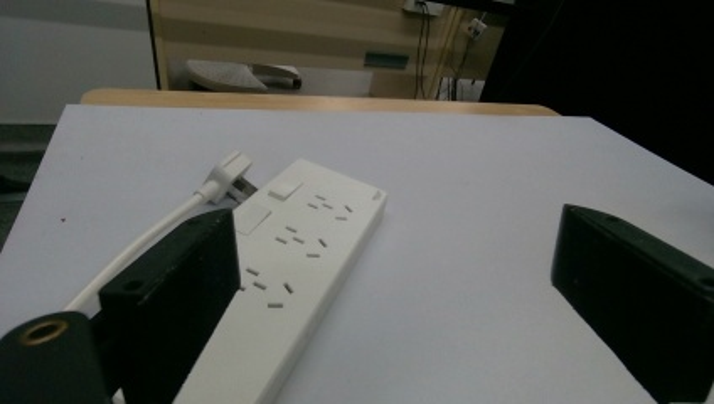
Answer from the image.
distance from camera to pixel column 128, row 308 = 2.4 in
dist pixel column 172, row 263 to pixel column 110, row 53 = 54.8 in
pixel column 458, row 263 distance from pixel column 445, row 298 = 1.6 in
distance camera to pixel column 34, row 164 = 46.2 in
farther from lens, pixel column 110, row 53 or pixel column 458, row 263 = pixel column 110, row 53
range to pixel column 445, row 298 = 10.0 in
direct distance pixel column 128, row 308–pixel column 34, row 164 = 59.3 in
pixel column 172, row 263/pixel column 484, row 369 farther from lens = pixel column 484, row 369
